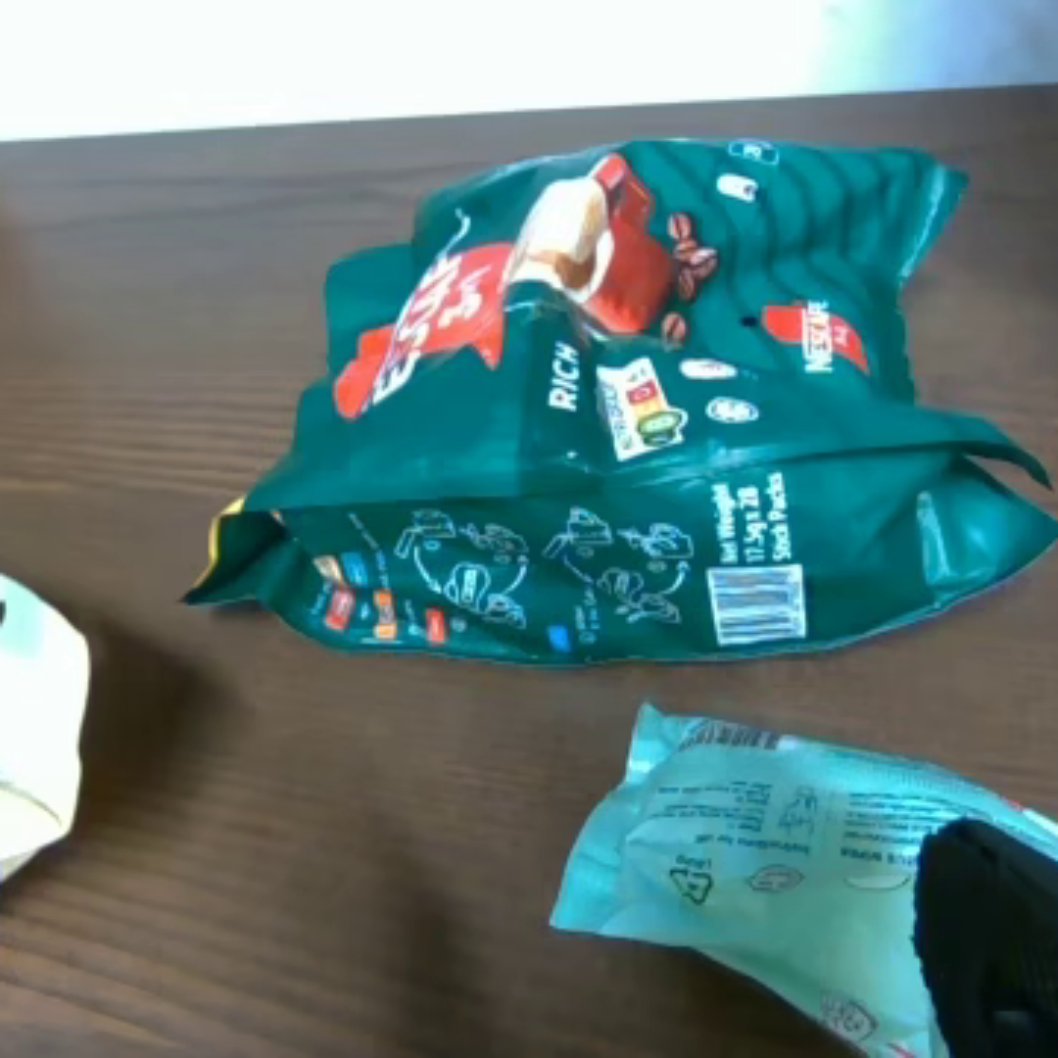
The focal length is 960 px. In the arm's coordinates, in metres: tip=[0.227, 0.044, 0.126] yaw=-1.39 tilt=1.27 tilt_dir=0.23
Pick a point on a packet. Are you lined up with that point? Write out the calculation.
Packet: pixel (624, 465)
Where the gripper would land if lowered straight down: below the picture
Error right in the picture ≈ 0.034 m
Error up in the picture ≈ 0.133 m
Picture right, in the arm's axes = (cos(yaw), sin(yaw)) = (cos(-1.39), sin(-1.39)) = (0.180, -0.984)
Picture up, in the arm's axes = (-sin(yaw), cos(yaw)) = (0.984, 0.180)
Move = error right * picture right + error up * picture up = 0.034 * (0.180, -0.984) + 0.133 * (0.984, 0.180) = (0.137, -0.010) m
New position = tip + move = (0.227, 0.044) + (0.137, -0.010) = (0.364, 0.034) m
Distance to move = sqrt(0.137^2 + (-0.010)^2) = 0.137 m
Lined up (within 0.02 m)? 0.137 >= 0.02, so no
